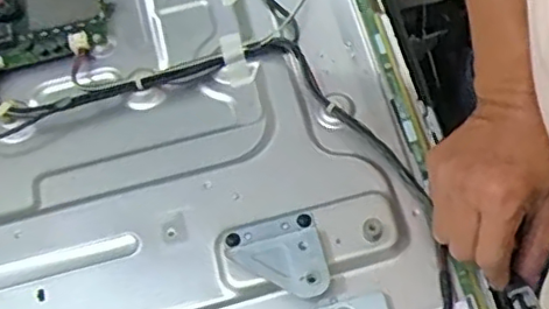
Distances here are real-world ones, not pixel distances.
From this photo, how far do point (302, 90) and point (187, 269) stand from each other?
15.0 cm

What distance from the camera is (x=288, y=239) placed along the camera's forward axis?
44.3 cm

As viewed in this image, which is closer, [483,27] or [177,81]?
[483,27]

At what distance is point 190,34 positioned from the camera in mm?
547

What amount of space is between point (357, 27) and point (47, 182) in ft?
0.80

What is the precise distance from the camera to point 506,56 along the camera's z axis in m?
0.42

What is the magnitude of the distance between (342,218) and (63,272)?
0.18 metres

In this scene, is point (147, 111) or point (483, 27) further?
point (147, 111)

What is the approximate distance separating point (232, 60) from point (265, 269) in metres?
0.17

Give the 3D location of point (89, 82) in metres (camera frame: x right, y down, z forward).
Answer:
(-0.130, -0.051, 0.526)

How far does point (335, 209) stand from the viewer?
460 millimetres

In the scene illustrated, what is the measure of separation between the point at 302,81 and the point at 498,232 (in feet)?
0.61

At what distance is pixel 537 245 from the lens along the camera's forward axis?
0.42 m

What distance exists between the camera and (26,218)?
0.48 m

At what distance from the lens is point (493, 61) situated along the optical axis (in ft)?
1.41

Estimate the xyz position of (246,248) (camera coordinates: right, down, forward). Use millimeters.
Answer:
(-17, 59, 442)

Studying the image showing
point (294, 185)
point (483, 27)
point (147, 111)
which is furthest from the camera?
point (147, 111)

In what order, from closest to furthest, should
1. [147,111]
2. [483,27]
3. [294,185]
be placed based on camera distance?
1. [483,27]
2. [294,185]
3. [147,111]

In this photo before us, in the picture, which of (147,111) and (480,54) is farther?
(147,111)

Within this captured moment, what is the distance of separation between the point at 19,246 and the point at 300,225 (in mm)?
182

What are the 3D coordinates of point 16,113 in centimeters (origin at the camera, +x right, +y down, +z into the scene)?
(-17.6, -2.7, 51.4)

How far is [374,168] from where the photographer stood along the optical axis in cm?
47.1

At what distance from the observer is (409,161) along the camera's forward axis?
0.48 meters
